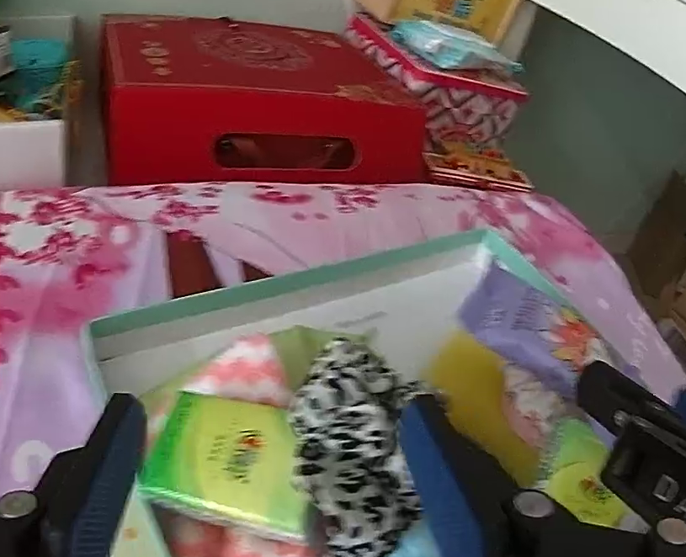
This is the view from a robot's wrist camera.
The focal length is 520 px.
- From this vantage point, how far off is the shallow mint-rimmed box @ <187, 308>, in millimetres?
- I'd say 255 millimetres.
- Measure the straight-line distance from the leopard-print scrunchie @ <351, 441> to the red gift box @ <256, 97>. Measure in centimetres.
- My estimate is 37.0 centimetres.
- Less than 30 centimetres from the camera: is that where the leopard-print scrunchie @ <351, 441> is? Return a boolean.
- True
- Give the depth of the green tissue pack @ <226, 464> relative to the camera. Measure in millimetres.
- About 170 millimetres.
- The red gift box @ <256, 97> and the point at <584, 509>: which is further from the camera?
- I think the red gift box @ <256, 97>.
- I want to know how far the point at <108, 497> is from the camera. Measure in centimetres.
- Roughly 7.7 centimetres from the viewpoint.
